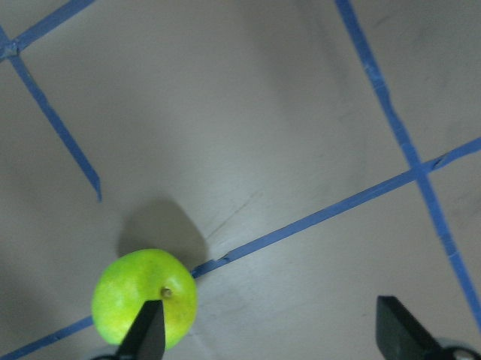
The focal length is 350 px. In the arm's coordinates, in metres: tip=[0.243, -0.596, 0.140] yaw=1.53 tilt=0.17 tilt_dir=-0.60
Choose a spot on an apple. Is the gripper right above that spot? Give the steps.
Apple: pixel (149, 274)
Going straight down, the gripper lands at: (271, 209)
Gap right in the image ≈ -0.092 m
Gap up in the image ≈ -0.036 m
Image right, in the arm's axes = (cos(yaw), sin(yaw)) = (cos(1.53), sin(1.53)) = (0.041, 0.999)
Image up, in the arm's axes = (-sin(yaw), cos(yaw)) = (-0.999, 0.041)
Move = gap right × image right + gap up × image up = -0.092 × (0.041, 0.999) + (-0.036) × (-0.999, 0.041) = (0.032, -0.093) m
Target = tip + move = (0.243, -0.596) + (0.032, -0.093) = (0.275, -0.689) m
Distance to move = √(0.032² + (-0.093)²) = 0.098 m
Lined up (within 0.02 m)? 0.098 ≥ 0.02, so no
